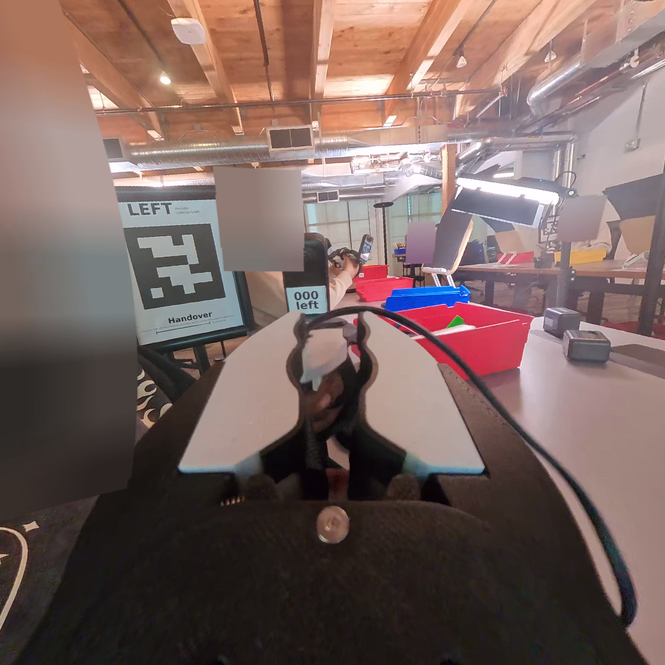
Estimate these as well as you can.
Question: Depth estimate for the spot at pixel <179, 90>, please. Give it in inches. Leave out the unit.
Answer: 147.3

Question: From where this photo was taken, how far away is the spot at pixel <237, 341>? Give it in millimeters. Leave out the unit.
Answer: 3510

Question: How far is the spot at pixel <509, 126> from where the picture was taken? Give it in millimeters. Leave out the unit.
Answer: 4404

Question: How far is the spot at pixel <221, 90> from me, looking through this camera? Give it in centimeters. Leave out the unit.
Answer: 341.2

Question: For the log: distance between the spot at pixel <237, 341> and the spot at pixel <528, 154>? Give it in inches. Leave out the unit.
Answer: 229.9

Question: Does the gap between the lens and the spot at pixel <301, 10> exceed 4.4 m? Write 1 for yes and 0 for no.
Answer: 0

